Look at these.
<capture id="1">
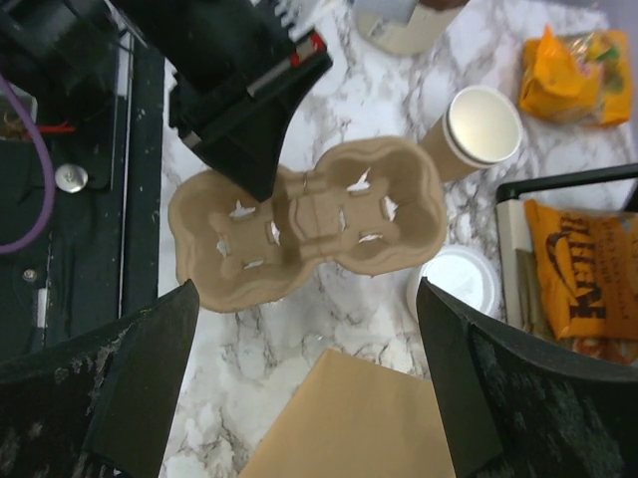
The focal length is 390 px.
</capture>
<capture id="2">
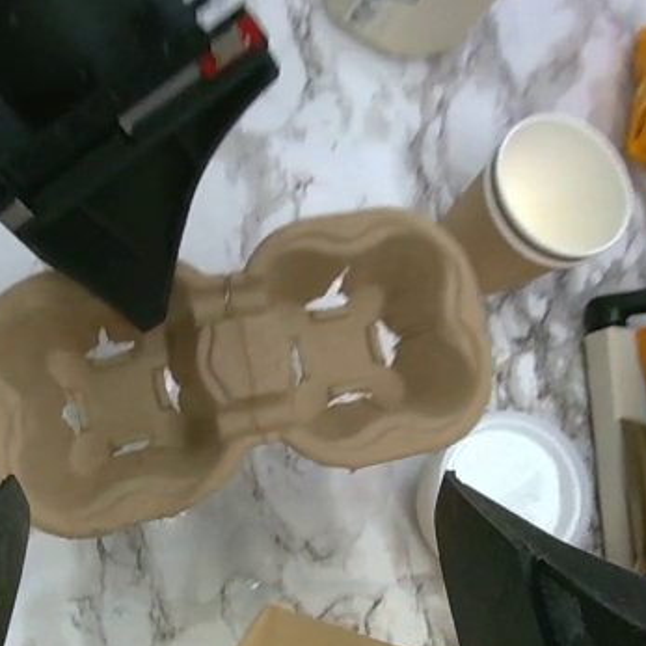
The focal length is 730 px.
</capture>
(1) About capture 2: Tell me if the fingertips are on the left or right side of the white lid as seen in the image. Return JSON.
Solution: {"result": "left"}
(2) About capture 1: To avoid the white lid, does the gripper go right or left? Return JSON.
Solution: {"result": "left"}
